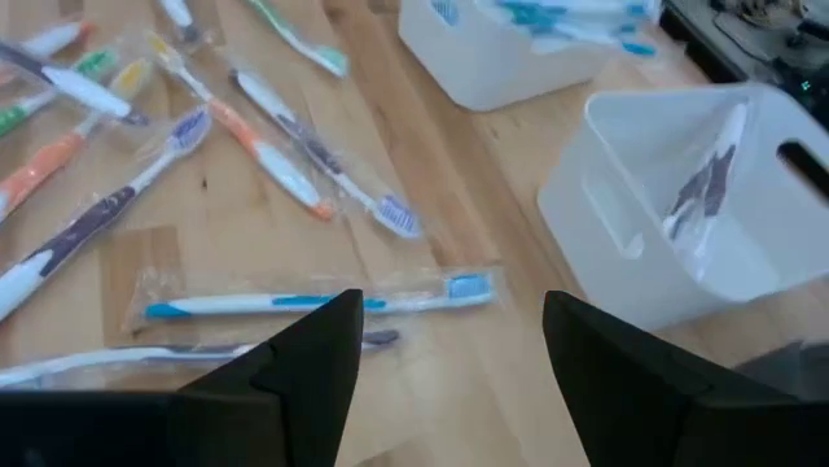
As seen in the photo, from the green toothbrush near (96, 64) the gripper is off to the right.
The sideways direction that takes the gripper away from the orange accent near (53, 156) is right.
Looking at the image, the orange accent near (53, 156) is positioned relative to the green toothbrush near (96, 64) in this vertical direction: down.
